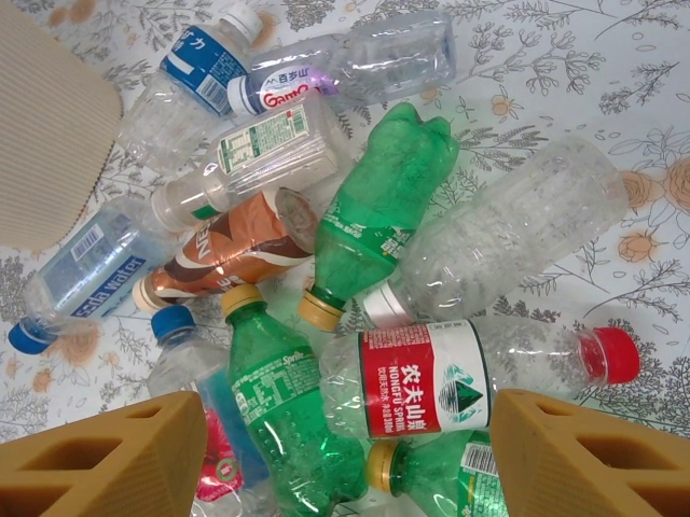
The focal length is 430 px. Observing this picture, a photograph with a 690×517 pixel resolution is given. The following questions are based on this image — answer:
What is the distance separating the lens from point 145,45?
0.460 m

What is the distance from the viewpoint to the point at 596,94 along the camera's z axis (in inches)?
11.69

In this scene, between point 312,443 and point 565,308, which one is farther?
point 565,308

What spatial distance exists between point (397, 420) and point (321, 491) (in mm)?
69

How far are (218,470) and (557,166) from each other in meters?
0.269

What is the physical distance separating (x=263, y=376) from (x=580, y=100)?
289 millimetres

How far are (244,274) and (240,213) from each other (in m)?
0.043

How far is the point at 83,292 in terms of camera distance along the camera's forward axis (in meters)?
0.340

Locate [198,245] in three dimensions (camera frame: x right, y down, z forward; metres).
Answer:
(-0.107, -0.009, 0.309)

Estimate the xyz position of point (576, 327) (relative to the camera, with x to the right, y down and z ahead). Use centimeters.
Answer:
(14.6, 4.5, 26.9)

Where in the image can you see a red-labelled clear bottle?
(431, 377)

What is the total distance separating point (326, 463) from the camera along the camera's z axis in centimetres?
25.0

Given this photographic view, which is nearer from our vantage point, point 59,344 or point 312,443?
point 312,443

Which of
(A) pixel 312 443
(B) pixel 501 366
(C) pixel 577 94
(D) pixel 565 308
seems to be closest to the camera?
(B) pixel 501 366

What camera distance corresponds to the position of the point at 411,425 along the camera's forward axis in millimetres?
225

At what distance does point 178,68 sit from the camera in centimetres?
34.6

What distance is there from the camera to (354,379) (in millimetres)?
229

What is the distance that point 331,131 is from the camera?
307 millimetres
